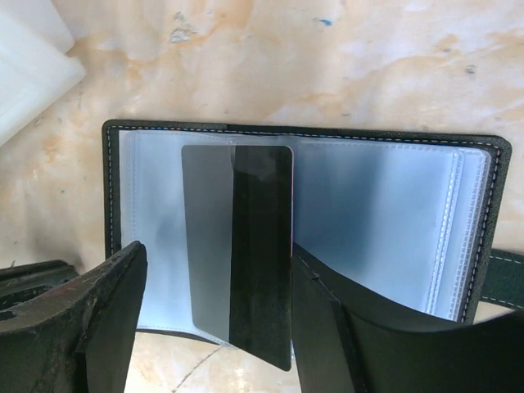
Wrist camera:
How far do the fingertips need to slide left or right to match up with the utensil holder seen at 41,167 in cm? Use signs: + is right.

not in view

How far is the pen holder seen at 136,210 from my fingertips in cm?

no pen holder visible

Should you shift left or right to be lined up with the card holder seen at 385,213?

right

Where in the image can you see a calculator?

calculator not found

